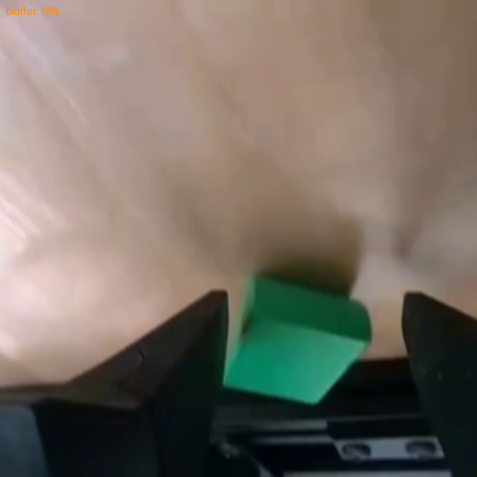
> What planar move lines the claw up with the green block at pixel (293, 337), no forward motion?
left: 0.6 cm and down: 0.3 cm
